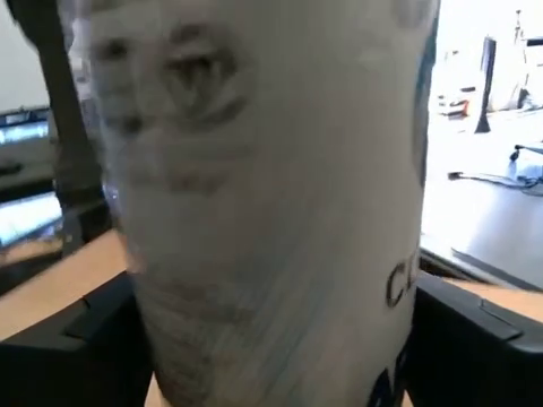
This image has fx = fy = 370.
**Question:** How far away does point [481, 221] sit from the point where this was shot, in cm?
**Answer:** 245.6 centimeters

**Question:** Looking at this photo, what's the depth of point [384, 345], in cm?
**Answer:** 7.0 centimeters

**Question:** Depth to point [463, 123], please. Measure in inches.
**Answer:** 162.4 inches

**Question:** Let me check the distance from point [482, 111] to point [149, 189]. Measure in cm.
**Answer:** 474.9 centimeters

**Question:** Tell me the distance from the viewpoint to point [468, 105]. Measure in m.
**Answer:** 4.263 meters

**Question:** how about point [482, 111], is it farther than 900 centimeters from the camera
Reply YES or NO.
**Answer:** NO

